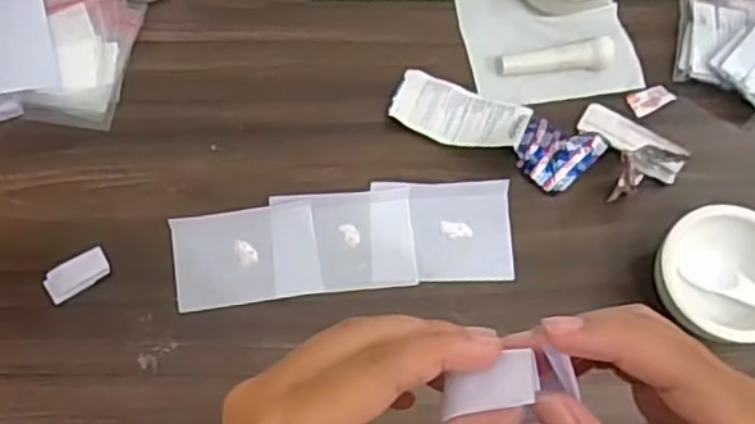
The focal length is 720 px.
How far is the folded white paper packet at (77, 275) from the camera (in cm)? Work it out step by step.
Edges: (46, 292), (106, 257)
Physical size ≈ 5.3 cm
Apparent size = √((106 - 46)² + (292 - 257)²) = 69 px
Distance from the camera = focal length · physical size / apparent size = 720 · 5.3 / 69 = 55.3 cm
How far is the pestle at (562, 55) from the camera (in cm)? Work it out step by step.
Edges: (498, 73), (614, 50)
Physical size ≈ 9.9 cm
Apparent size = √((614 - 498)² + (73 - 50)²) = 118 px
Distance from the camera = focal length · physical size / apparent size = 720 · 9.9 / 118 = 60.4 cm
